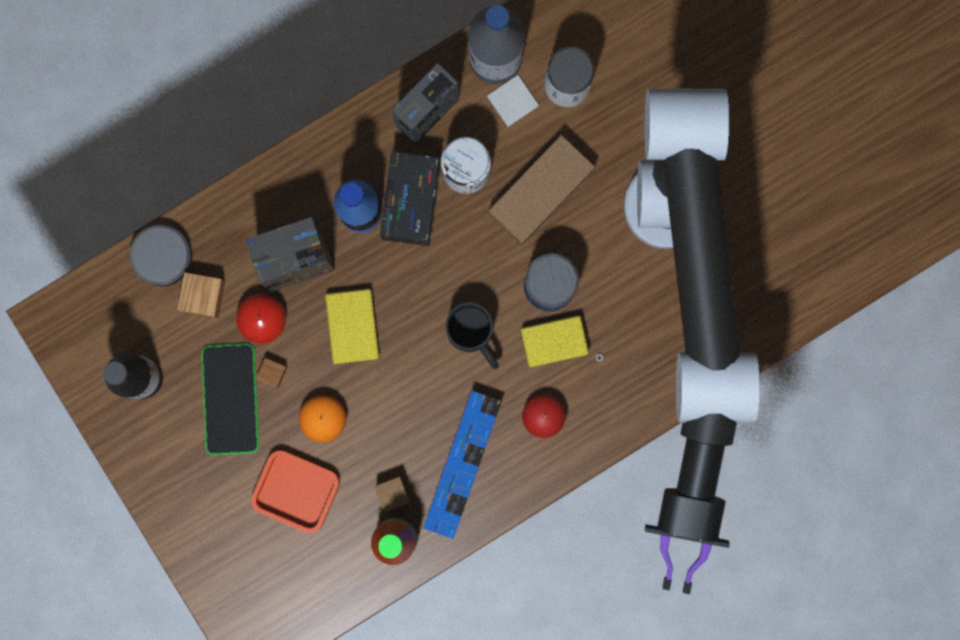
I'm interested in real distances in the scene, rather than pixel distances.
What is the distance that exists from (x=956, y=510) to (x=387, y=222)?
1.255m

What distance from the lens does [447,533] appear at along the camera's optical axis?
2.976 meters

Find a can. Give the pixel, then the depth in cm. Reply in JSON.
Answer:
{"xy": [569, 76], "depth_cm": 292.8}

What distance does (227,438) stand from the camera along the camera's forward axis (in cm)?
301.5

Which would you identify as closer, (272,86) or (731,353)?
(731,353)

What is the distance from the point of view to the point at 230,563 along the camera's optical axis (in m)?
3.013

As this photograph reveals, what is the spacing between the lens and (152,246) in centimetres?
300.2

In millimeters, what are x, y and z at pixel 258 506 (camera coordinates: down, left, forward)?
(261, 311, 2992)

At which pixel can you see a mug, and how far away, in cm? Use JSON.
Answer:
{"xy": [471, 330], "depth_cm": 302.7}

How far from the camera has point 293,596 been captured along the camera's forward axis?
301.1 cm

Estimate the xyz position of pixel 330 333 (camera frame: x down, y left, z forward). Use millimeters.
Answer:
(19, 210, 3004)

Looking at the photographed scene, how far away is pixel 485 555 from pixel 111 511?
2.113 feet

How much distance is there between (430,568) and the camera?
3013 millimetres

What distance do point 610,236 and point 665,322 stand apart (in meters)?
0.145

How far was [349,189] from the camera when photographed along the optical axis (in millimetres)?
2810

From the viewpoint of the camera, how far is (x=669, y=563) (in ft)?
9.282

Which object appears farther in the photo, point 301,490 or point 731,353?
point 301,490

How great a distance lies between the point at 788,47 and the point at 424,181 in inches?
22.09

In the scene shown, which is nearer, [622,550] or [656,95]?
[656,95]
